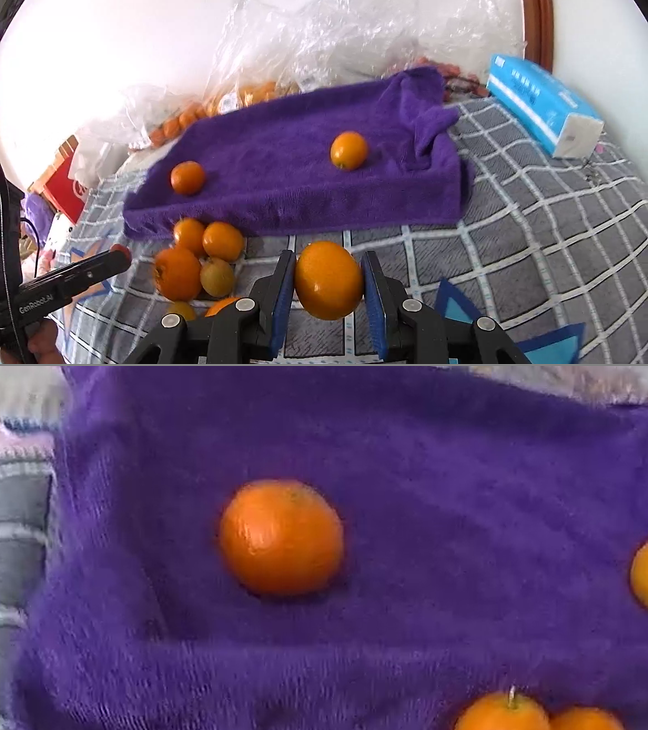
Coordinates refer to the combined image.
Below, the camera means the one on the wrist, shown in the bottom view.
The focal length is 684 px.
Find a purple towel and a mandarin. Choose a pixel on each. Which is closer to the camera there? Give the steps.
Purple towel: pixel (459, 483), depth ≈ 32.4 cm
Mandarin: pixel (282, 538), depth ≈ 20.9 cm
Comparison: 20.9 < 32.4
Closer: mandarin
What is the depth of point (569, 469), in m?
0.39
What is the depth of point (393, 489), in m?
0.30
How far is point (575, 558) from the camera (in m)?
0.32
